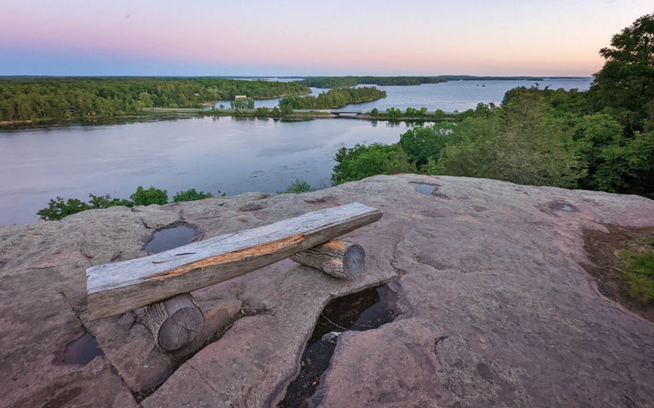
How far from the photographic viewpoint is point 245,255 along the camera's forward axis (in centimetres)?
336

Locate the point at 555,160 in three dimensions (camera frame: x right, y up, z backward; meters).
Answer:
(10.82, 2.06, -13.51)

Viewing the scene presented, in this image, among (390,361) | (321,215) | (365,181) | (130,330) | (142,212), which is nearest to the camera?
(390,361)

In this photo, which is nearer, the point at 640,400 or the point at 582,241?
the point at 640,400

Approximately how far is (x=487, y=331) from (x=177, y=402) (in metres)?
3.16

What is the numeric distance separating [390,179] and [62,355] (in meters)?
8.35

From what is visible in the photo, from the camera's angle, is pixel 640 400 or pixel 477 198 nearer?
pixel 640 400

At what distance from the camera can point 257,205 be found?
7.55 m

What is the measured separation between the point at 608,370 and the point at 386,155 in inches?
1142

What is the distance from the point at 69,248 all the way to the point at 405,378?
19.9ft

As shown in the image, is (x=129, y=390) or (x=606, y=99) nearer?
(x=129, y=390)

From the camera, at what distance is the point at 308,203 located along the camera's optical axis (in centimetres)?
753

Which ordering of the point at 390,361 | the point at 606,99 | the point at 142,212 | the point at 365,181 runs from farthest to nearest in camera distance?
1. the point at 606,99
2. the point at 365,181
3. the point at 142,212
4. the point at 390,361

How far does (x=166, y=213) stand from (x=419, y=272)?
20.2 ft

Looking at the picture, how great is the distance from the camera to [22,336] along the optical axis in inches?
124

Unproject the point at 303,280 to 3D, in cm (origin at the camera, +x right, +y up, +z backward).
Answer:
(-35, -113, -420)

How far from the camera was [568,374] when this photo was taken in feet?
8.79

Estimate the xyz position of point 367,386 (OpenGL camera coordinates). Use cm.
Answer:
(37, -164, -256)

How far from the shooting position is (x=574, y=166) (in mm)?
13516

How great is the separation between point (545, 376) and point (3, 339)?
558 cm

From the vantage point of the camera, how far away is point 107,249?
17.4ft

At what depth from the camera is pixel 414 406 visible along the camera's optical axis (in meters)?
2.36

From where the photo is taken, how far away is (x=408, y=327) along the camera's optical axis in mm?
3230
